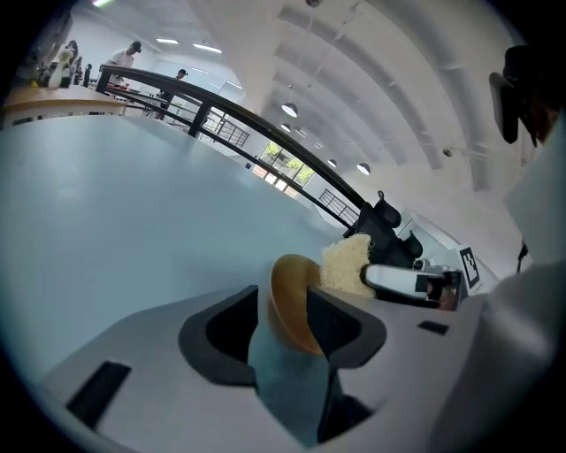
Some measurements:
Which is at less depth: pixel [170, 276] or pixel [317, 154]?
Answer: Pixel [170, 276].
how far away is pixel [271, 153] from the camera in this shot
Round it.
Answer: About 6.4 m.
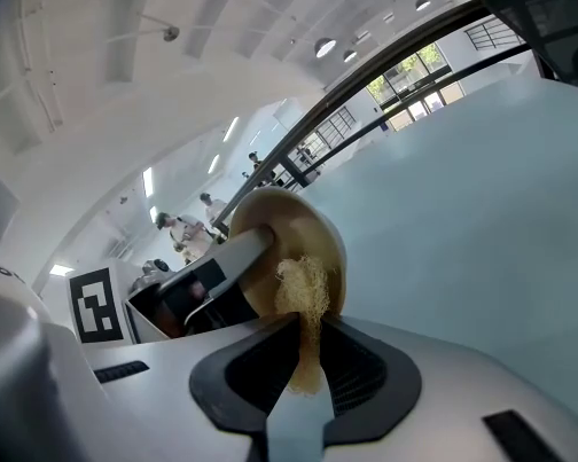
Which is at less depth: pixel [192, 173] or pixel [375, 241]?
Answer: Pixel [375, 241].
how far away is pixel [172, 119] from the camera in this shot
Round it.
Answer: About 2.1 m.
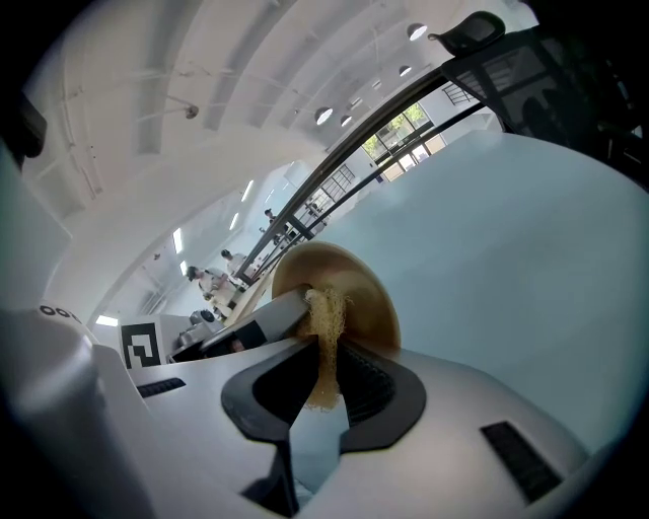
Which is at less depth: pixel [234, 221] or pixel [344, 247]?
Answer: Pixel [344, 247].
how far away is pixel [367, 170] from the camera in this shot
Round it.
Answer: About 6.0 m.
